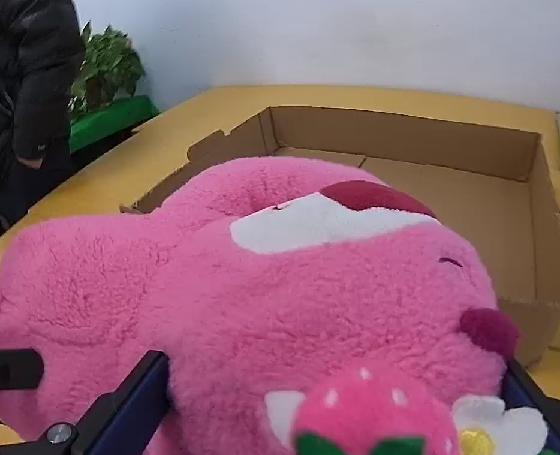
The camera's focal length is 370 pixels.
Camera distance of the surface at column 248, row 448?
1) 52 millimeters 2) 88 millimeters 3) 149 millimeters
2
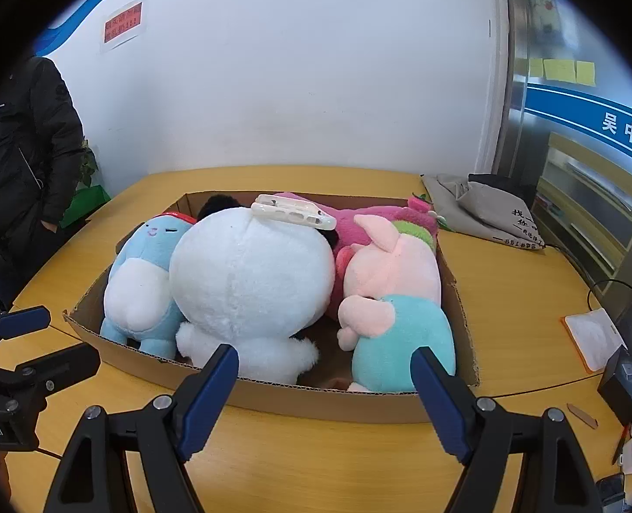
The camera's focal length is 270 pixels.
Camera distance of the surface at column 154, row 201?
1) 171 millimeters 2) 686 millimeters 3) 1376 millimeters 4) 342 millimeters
2
